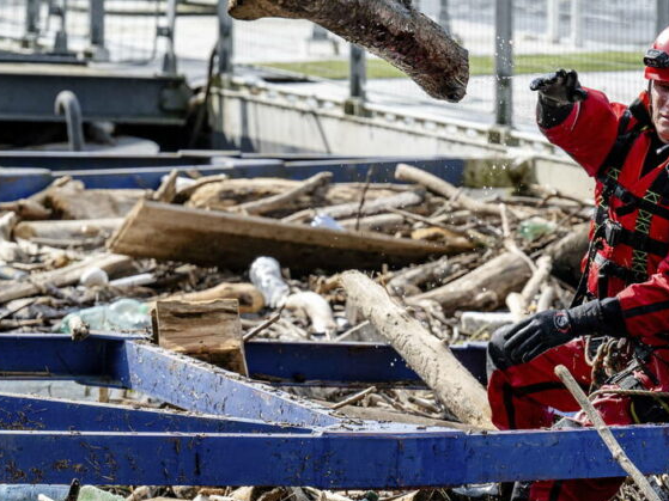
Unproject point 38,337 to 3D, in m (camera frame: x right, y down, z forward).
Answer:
(-1.10, 0.32, 11.26)

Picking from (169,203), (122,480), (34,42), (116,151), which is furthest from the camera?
(34,42)

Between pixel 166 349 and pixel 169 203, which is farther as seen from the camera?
pixel 169 203

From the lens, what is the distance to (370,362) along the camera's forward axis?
11.6 meters

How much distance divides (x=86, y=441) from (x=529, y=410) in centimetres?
234

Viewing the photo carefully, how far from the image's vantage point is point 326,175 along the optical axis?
1980 cm

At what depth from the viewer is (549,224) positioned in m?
18.5

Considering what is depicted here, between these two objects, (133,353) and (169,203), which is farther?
(169,203)

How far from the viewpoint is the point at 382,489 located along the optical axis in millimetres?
8965

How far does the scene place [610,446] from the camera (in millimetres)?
8513

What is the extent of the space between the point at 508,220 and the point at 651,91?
27.3 feet

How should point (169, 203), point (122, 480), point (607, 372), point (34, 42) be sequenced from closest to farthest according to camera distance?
point (122, 480)
point (607, 372)
point (169, 203)
point (34, 42)

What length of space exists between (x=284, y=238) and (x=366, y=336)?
2.80m

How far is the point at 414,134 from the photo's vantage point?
80.0 feet

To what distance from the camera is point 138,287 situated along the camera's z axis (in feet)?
54.2

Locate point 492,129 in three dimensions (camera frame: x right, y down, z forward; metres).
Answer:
(1.19, -0.91, 22.79)

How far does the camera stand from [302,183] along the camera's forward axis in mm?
19537

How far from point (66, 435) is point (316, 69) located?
21.0m

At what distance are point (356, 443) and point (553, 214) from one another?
1042cm

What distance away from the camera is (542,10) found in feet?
74.0

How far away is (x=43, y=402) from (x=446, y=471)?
1473 mm

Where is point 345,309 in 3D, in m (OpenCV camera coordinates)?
(0.06, 0.30, 15.70)

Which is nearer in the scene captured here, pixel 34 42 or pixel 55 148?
pixel 55 148
